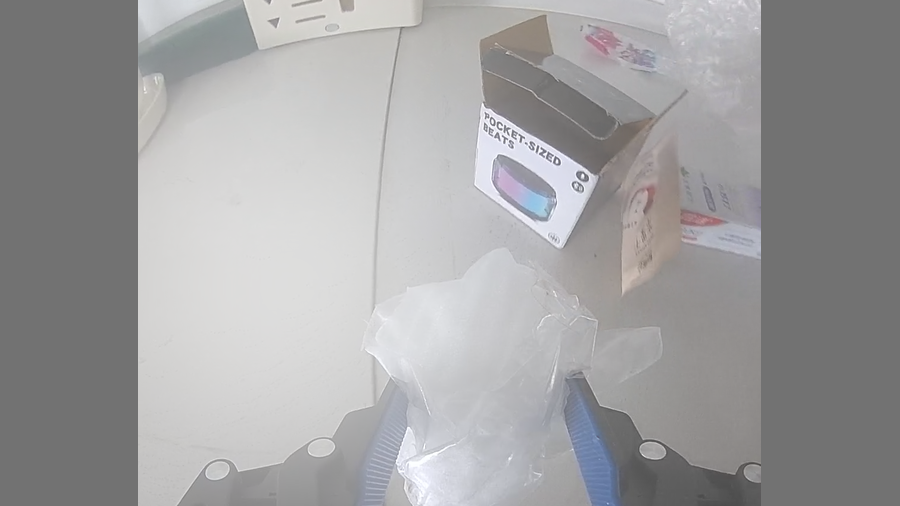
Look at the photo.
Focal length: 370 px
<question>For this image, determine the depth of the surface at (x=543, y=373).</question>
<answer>10.0cm or so.</answer>
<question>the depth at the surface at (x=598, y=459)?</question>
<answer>6.8cm from the camera.</answer>
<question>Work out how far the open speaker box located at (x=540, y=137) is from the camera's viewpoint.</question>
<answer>17.2cm from the camera.</answer>
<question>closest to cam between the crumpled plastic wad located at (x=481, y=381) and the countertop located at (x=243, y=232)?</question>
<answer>That's the crumpled plastic wad.</answer>
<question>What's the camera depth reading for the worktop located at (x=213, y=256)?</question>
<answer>It's 22.9cm away.</answer>
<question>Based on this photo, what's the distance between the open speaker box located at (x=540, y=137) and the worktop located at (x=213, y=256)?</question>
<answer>Looks like 23.4cm.</answer>
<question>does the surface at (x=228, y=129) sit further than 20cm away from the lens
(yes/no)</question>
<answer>Yes</answer>
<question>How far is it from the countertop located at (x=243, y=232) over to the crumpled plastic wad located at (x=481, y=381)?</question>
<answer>I get 22.1cm.</answer>
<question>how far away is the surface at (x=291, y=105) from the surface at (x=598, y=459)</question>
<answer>Roughly 35.4cm.</answer>
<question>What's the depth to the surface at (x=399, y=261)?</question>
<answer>Roughly 22.5cm.</answer>
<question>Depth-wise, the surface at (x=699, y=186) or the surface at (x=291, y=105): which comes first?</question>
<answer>It's the surface at (x=699, y=186).</answer>
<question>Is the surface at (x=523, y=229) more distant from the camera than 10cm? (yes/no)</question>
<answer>Yes</answer>
